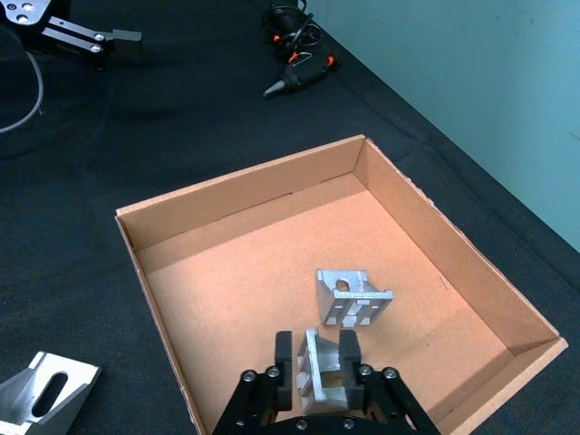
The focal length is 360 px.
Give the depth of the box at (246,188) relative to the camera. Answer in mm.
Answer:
265mm
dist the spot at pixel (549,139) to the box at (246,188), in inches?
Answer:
20.6in
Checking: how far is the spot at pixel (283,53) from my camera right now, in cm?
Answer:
42.3cm
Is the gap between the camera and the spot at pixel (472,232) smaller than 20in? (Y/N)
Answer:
Y
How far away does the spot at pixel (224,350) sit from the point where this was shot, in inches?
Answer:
8.4in
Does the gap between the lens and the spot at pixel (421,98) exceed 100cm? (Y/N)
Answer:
N
